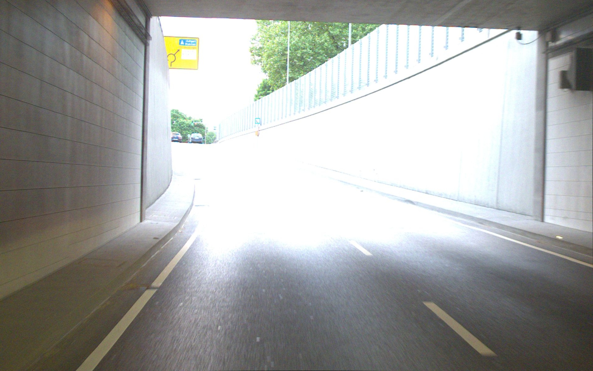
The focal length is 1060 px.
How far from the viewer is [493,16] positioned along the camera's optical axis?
72.7ft

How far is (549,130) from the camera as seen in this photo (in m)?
23.9

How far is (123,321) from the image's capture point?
10315 millimetres

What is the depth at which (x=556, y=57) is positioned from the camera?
23.3 meters

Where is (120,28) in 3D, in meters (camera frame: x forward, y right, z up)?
(17.27, -2.84, 2.48)

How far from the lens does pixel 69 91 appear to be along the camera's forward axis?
1295cm

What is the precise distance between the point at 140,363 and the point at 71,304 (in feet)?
7.66

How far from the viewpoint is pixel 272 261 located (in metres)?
16.3

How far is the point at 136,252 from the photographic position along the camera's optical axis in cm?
1602

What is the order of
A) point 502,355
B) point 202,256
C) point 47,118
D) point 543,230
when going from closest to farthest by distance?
point 502,355 → point 47,118 → point 202,256 → point 543,230

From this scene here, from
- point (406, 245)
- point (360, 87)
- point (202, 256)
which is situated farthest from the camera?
point (360, 87)

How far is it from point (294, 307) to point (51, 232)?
2993 mm

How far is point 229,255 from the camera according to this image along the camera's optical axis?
17355 mm

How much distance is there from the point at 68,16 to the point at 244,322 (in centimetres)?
477

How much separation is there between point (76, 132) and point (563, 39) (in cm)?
1309

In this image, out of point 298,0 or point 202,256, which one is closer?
point 202,256

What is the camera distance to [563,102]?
2290cm

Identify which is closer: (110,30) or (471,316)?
(471,316)

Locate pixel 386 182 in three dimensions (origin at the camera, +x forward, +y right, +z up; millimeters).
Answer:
(48482, 4202, -17)

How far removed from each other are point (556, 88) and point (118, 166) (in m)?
10.7

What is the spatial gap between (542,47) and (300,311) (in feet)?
50.5

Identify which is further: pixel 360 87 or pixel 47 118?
pixel 360 87

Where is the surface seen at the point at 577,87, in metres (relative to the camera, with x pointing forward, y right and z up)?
(21.32, 5.69, 1.89)
